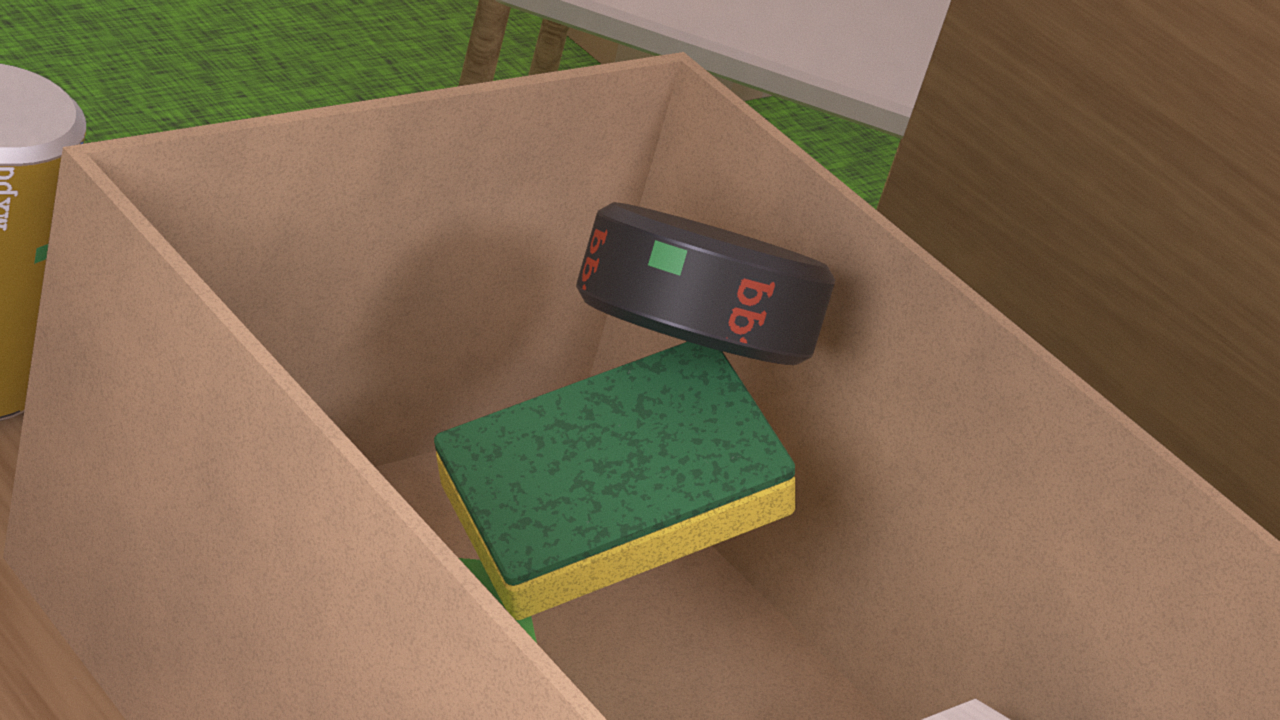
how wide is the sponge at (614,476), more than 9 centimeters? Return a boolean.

false

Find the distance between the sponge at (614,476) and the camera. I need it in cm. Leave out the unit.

86.9

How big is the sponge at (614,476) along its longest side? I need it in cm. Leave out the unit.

10.7

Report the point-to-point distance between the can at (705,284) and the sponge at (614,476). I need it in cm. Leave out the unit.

7.1

